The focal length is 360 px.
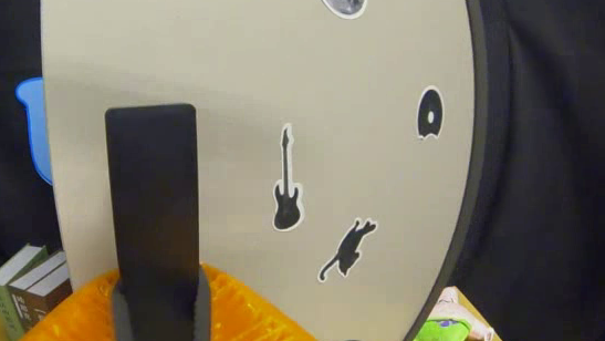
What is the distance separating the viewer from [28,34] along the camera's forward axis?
54.2 centimetres

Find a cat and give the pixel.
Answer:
(347,249)

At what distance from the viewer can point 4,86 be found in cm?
56.0

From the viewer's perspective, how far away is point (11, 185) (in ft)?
2.037

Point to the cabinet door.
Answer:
(244, 66)

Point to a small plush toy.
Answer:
(444, 332)

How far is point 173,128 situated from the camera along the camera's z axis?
0.107 m

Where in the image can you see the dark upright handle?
(152, 221)

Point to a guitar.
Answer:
(284, 189)

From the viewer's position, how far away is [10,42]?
1.747ft
